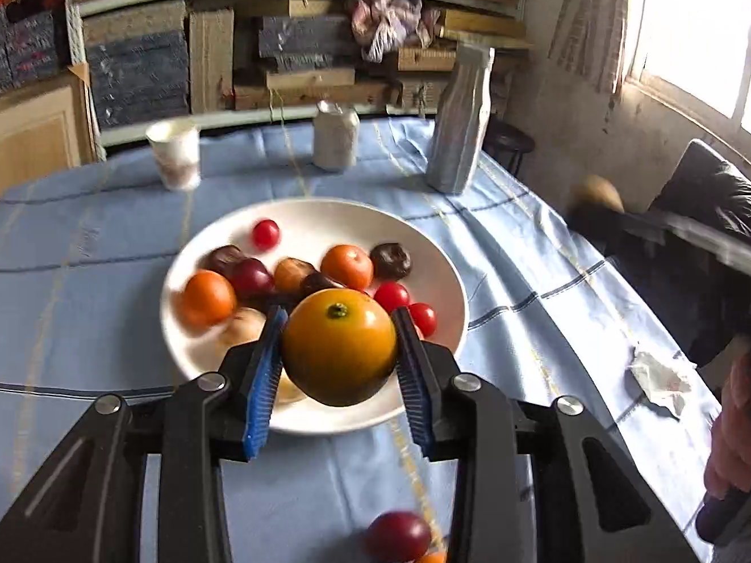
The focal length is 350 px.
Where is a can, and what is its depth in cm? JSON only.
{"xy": [337, 135], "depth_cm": 46.9}
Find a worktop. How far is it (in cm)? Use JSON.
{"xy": [58, 254], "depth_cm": 32.9}
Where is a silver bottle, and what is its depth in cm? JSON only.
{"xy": [459, 121], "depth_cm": 42.2}
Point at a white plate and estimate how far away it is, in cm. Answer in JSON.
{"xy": [433, 266], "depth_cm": 32.4}
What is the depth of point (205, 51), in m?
1.09
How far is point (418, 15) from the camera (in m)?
1.17
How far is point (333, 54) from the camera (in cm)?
122.6
